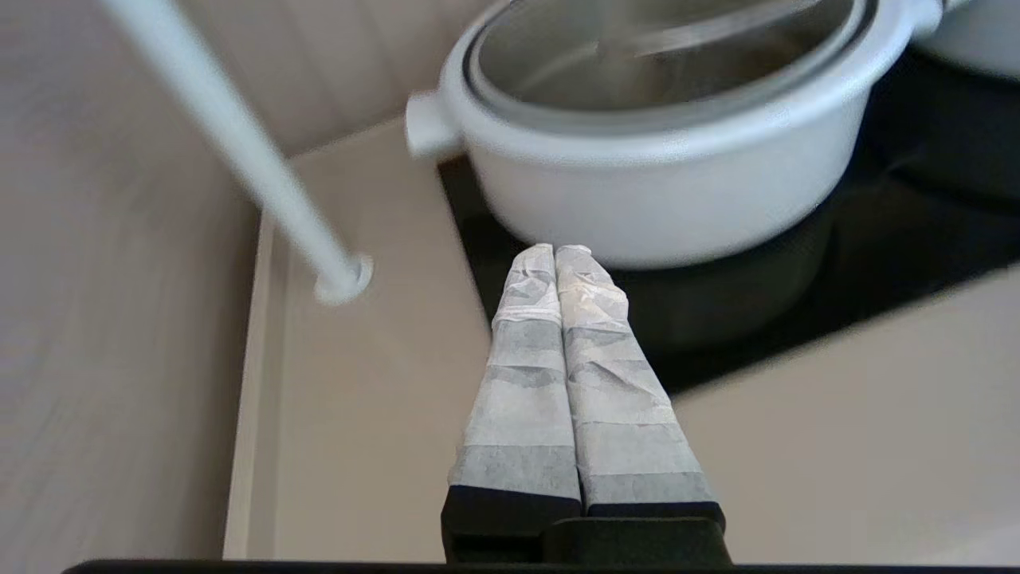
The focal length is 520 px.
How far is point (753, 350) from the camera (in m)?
0.336
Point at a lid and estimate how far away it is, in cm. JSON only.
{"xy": [564, 84], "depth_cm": 52.5}
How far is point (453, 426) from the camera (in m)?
0.354
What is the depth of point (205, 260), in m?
0.443
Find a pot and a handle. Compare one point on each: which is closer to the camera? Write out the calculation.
Pot: at (671, 192), depth ≈ 33.1 cm
Handle: at (430, 130), depth ≈ 42.7 cm
Depths: 33.1 < 42.7
Closer to the camera: pot
